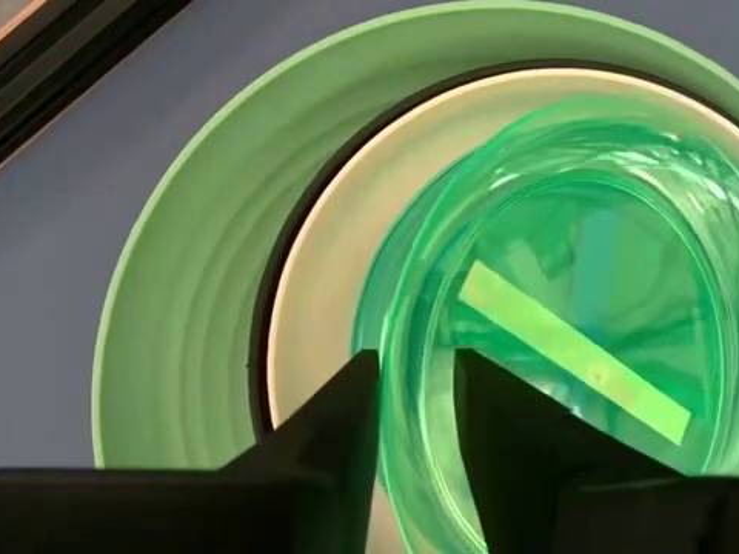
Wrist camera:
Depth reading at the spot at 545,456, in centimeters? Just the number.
6.3
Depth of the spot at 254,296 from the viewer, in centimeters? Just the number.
16.9
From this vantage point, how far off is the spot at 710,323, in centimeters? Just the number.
17.5
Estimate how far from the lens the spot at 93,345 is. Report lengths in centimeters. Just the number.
19.6
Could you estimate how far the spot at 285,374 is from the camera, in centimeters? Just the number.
16.5
